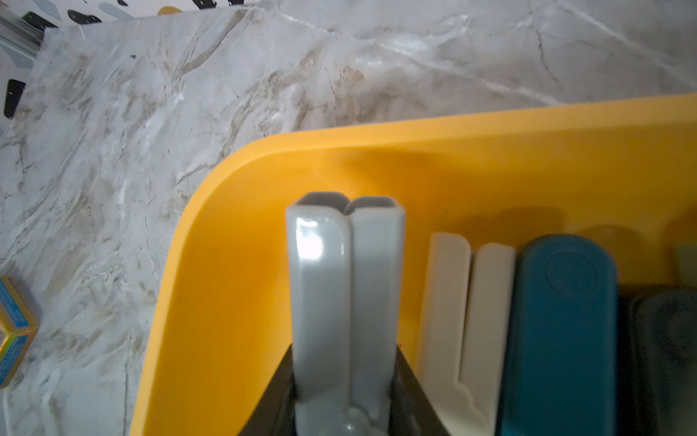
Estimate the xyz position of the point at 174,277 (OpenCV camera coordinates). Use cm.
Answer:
(-6.8, 2.2, 9.7)

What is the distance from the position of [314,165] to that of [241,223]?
4.6 centimetres

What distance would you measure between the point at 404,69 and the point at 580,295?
0.150m

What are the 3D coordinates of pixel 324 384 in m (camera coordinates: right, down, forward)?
(-0.005, 0.043, 0.067)

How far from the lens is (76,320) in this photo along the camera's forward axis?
0.216 m

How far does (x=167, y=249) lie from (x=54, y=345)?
14.3 cm

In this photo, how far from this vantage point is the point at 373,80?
6.79 inches

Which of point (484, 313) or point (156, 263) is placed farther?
point (156, 263)

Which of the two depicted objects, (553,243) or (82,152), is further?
(82,152)

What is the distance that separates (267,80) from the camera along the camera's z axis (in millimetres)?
202

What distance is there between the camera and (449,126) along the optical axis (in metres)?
0.078

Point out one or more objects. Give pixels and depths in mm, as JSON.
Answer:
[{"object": "grey pliers", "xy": [339, 283], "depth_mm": 62}, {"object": "beige pliers", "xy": [467, 321], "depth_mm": 104}, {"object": "yellow box", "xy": [225, 227], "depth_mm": 111}]

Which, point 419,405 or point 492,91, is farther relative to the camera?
point 492,91

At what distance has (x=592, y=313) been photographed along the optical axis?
9.0 centimetres

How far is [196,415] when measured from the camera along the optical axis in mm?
104

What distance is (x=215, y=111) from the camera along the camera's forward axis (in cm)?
21.3

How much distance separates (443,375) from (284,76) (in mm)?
212

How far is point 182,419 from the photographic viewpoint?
9.9 centimetres
